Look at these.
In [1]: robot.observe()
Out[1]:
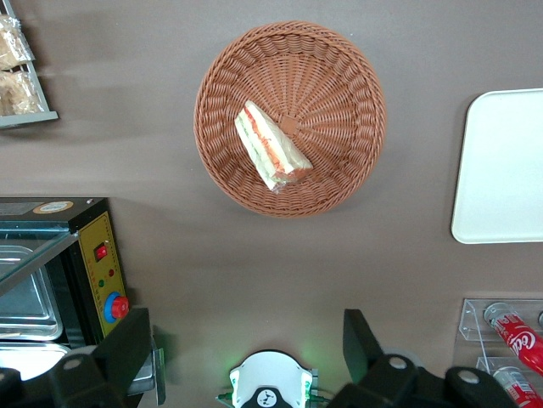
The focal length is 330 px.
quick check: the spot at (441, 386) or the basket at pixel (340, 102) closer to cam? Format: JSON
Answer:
{"estimate": "spot at (441, 386)"}
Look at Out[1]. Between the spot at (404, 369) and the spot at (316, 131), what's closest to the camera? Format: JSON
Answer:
{"estimate": "spot at (404, 369)"}
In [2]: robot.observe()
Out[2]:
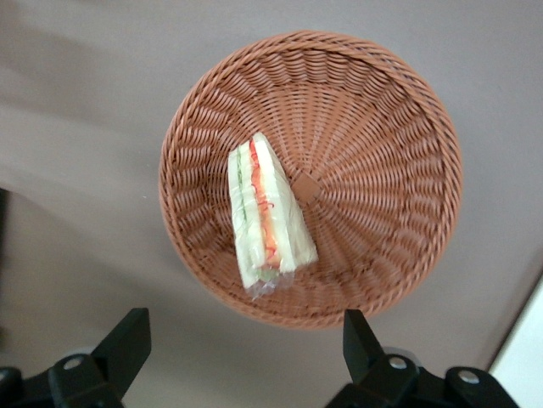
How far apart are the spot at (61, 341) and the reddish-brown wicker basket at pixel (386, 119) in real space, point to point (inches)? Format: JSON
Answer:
{"estimate_in": 20.3}
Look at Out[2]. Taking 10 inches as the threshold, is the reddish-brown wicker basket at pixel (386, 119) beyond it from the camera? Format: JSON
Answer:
{"estimate": true}
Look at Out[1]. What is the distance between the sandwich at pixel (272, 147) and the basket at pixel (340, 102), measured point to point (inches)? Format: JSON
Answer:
{"estimate_in": 5.7}
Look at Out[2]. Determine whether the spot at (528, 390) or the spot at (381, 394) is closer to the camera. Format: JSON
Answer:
{"estimate": "spot at (381, 394)"}
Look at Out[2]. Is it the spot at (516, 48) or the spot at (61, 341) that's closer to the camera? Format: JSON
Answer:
{"estimate": "spot at (516, 48)"}
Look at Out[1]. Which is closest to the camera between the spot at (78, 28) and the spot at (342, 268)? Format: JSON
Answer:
{"estimate": "spot at (78, 28)"}
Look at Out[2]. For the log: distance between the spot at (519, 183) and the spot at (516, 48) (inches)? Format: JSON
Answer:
{"estimate_in": 5.4}
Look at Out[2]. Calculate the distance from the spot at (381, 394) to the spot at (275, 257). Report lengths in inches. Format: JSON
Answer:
{"estimate_in": 7.2}
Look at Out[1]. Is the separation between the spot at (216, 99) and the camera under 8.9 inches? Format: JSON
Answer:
{"estimate": false}
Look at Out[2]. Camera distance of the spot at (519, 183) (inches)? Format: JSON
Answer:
{"estimate_in": 13.8}
